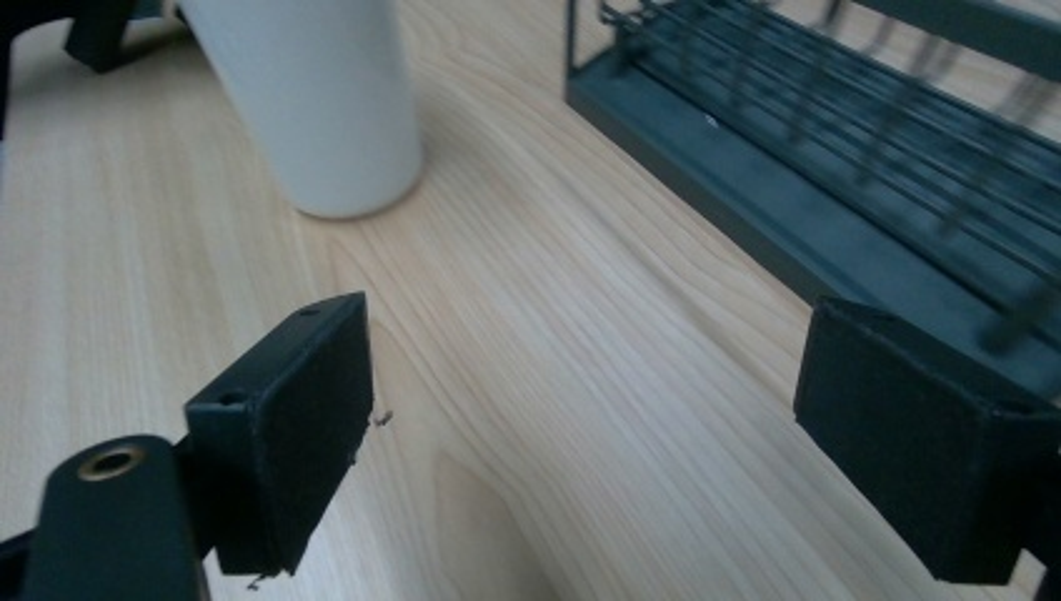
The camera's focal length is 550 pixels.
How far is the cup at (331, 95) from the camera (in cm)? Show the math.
Physical size ≈ 6.1 cm
Edges: (242, 114), (406, 80)
Size in the image = √((406 - 242)² + (114 - 80)²) = 167 px
Distance = focal length × physical size / size in the image = 550 × 6.1 / 167 = 20.1 cm
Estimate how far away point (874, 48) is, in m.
0.31
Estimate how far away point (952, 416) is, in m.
0.07
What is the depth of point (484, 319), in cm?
19.7
